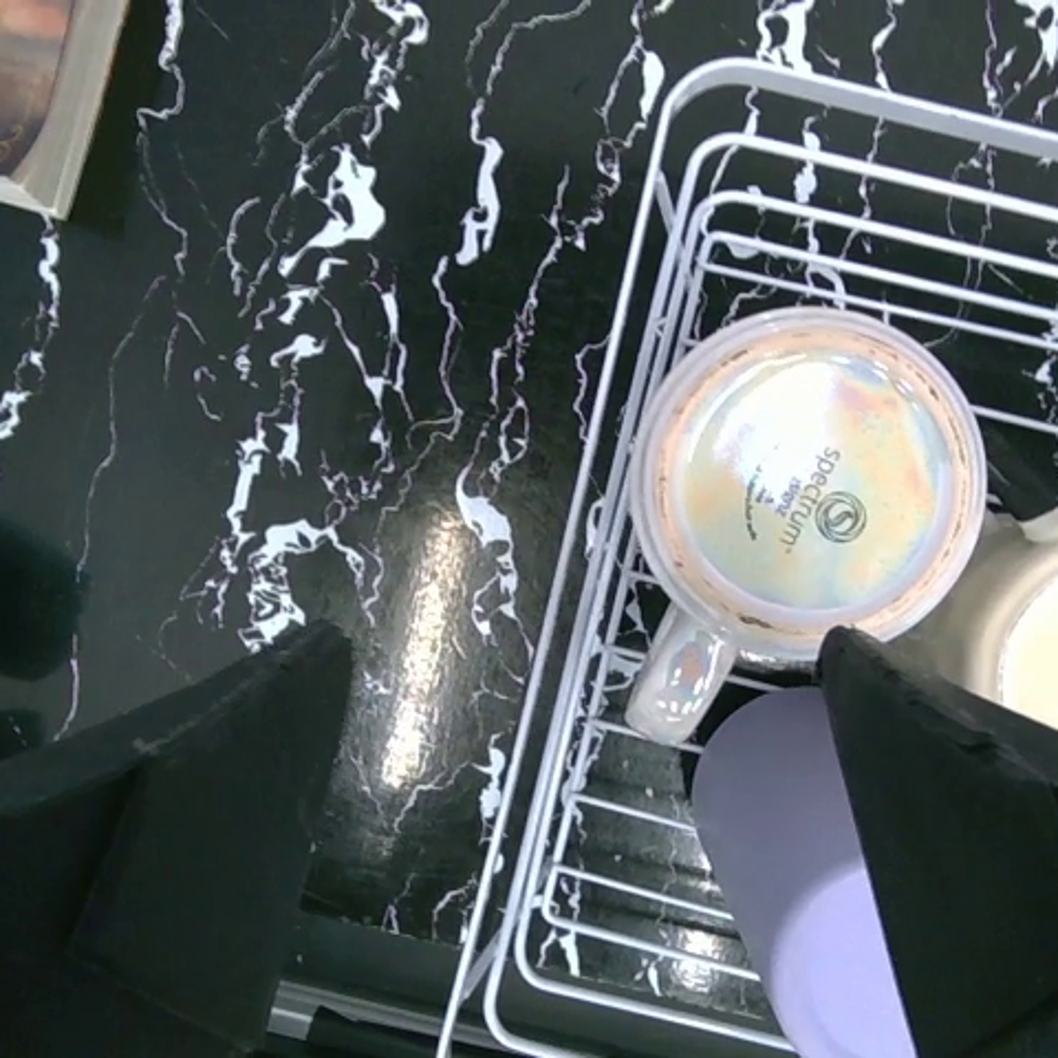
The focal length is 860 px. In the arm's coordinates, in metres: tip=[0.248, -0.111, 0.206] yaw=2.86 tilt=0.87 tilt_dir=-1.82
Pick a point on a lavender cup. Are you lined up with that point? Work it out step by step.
Lavender cup: pixel (796, 884)
Spot straight below the gripper: (609, 587)
Offset right in the picture ~ 0.048 m
Offset up in the picture ~ -0.062 m
Picture right, in the arm's axes = (cos(yaw), sin(yaw)) = (cos(2.86), sin(2.86)) = (-0.961, 0.278)
Picture up, in the arm's axes = (-sin(yaw), cos(yaw)) = (-0.278, -0.961)
Move = offset right * picture right + offset up * picture up = 0.048 * (-0.961, 0.278) + (-0.062) * (-0.278, -0.961) = (-0.029, 0.073) m
Goal = tip + move = (0.248, -0.111) + (-0.029, 0.073) = (0.219, -0.038) m
Length of the move = sqrt((-0.029)**2 + 0.073**2) = 0.079 m
Lined up (within 0.02 m)? 0.079 >= 0.02, so no
